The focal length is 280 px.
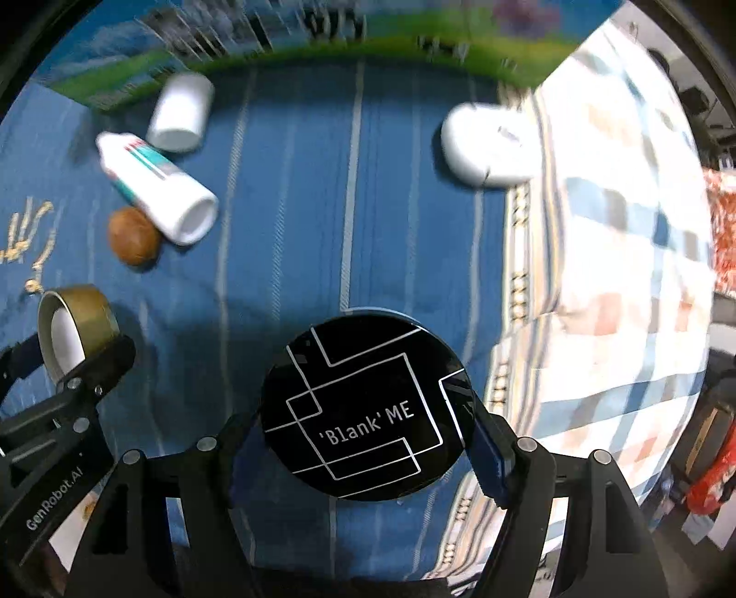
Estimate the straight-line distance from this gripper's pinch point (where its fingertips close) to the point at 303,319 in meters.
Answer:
0.051

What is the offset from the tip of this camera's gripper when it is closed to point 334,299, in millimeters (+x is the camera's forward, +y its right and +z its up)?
(18, -18, 43)

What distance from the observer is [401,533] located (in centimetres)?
16.7

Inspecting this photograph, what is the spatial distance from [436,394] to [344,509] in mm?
141

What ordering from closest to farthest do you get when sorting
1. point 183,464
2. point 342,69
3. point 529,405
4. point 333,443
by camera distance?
point 183,464 < point 333,443 < point 342,69 < point 529,405

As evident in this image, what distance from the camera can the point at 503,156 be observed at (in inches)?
4.91

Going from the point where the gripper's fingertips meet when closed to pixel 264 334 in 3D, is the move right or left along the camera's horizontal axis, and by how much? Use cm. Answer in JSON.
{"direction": "left", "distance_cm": 5.7}

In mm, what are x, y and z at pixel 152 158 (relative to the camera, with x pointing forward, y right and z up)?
(112, -124, 89)

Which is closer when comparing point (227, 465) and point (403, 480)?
point (227, 465)

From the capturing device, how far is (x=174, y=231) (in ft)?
0.388

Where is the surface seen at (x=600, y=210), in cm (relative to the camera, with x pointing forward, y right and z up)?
(14.0, 16.5, 7.1)

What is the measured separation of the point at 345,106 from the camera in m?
0.133

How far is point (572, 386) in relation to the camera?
15.8 centimetres

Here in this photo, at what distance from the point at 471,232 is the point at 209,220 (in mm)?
145

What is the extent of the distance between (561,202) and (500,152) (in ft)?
0.189

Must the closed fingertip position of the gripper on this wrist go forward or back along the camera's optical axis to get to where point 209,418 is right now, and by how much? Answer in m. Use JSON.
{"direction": "forward", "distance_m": 0.024}

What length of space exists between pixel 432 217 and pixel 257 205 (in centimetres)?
9.5

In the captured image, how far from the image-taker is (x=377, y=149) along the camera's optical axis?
13.7cm

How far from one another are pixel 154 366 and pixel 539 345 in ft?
0.819

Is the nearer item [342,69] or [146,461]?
[146,461]

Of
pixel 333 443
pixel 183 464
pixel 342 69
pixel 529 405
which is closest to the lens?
pixel 183 464

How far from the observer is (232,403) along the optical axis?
0.500 feet

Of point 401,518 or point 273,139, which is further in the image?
point 401,518

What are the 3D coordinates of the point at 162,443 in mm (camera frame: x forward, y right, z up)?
(155, -154, -100)

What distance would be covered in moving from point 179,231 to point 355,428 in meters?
0.129

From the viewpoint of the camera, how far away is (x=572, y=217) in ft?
0.465

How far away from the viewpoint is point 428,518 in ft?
0.549
